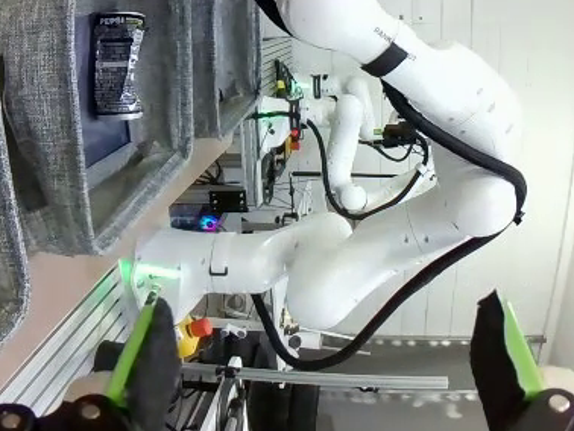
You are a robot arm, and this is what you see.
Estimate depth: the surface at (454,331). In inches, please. The z-distance from the camera to the surface at (454,331) is 151.6in.
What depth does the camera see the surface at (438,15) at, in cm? The z-distance from the camera to the surface at (438,15) is 304.3cm.
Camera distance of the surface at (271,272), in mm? The surface at (271,272) is at a depth of 967mm.
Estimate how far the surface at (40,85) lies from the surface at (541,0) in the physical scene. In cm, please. The segment joining the surface at (541,0) and the surface at (40,85) has a length of 330.3cm.
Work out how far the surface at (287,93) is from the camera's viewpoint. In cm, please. Measured from the camera, the surface at (287,93) is 204.9cm away.
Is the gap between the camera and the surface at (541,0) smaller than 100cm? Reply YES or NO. NO
